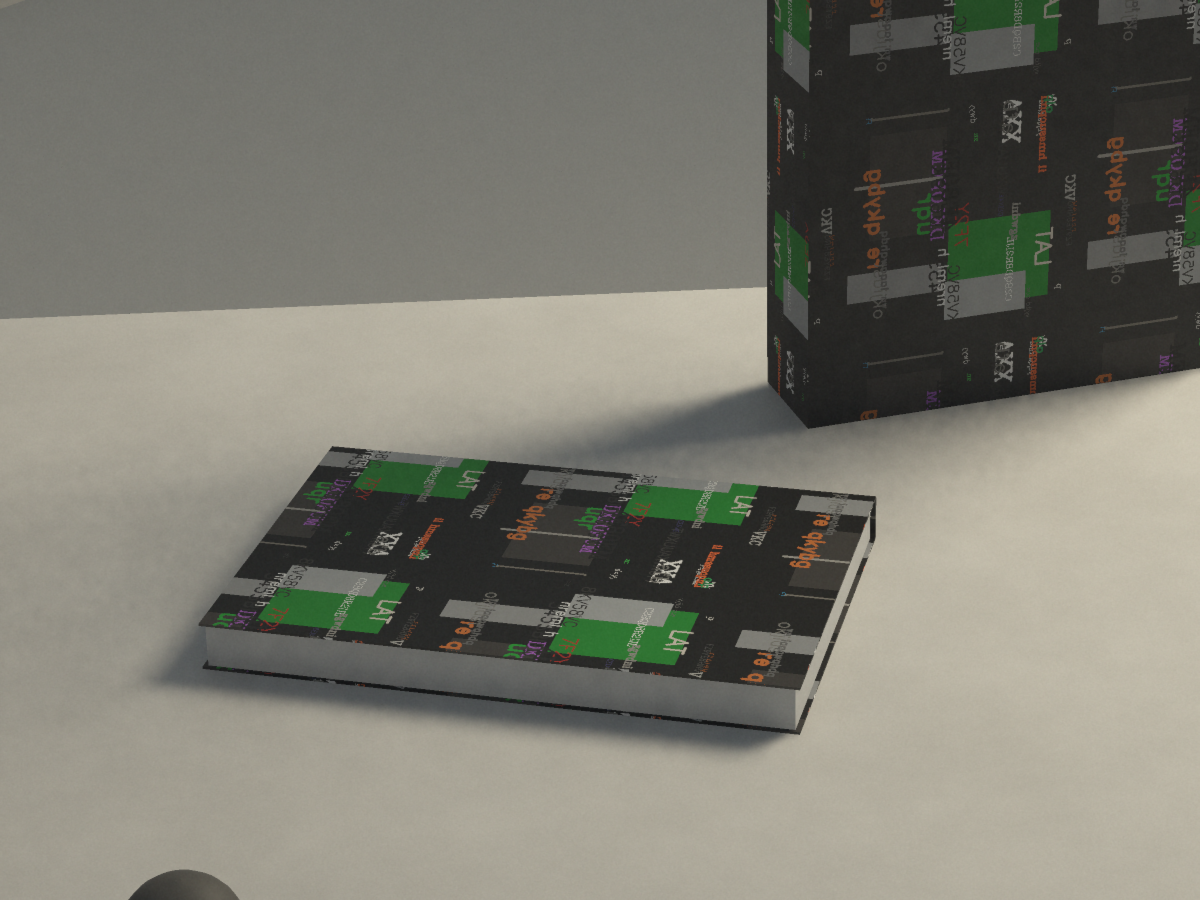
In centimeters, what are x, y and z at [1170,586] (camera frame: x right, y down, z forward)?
(22.8, 5.5, 128.8)

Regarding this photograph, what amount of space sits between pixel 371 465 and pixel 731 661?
226 millimetres

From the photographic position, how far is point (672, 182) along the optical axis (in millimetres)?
4282

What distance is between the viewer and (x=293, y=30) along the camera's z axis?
489.5 cm

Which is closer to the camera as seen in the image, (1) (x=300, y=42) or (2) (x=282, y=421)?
(2) (x=282, y=421)

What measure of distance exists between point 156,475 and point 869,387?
0.316 meters

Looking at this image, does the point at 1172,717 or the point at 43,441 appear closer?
the point at 1172,717

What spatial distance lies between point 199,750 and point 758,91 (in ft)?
11.428

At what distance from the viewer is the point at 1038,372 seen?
145.0cm

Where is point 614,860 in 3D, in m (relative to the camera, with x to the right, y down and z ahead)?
(0.005, 0.143, 1.118)

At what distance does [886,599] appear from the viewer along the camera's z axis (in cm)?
128.4

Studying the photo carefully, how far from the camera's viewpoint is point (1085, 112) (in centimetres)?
140.1

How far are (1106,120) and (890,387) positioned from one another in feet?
0.493

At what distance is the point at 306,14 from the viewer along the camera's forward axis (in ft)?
16.286

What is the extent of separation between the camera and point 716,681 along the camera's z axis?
119.2 cm

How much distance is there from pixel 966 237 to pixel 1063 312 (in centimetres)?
6.4

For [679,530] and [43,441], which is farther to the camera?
[43,441]

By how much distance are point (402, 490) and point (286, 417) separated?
13.2cm

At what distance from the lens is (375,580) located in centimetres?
126.6

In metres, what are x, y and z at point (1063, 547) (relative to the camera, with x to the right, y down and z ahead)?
(0.190, 0.040, 1.320)

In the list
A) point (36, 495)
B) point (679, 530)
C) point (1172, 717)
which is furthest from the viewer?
point (36, 495)

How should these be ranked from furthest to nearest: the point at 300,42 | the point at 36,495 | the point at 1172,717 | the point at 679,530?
1. the point at 300,42
2. the point at 36,495
3. the point at 679,530
4. the point at 1172,717

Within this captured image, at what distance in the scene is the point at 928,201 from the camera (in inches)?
54.98
